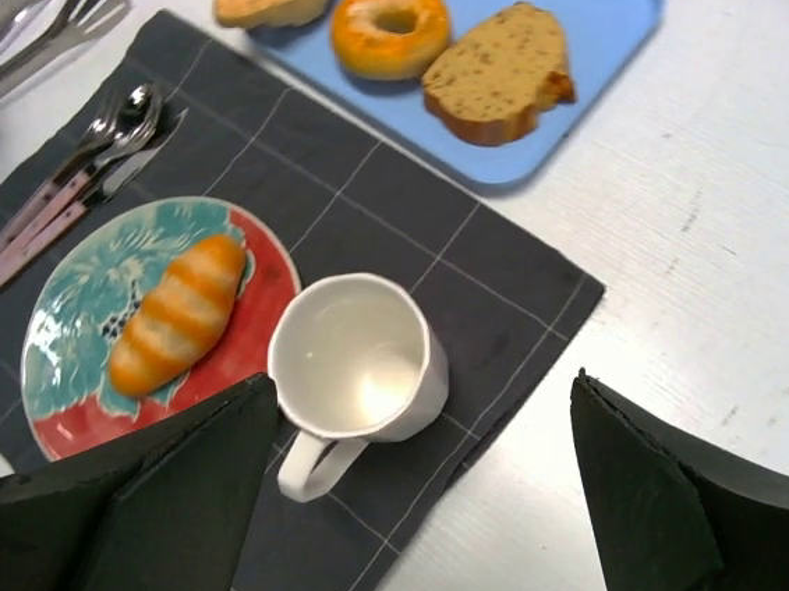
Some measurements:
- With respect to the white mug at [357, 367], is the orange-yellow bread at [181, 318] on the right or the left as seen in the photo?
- Left.
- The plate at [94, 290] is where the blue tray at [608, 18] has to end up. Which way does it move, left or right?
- Left.
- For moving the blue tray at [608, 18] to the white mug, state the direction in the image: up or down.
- Down.
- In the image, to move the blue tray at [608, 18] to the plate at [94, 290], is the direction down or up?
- Down.
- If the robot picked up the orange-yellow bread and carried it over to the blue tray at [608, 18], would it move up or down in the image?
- Up.
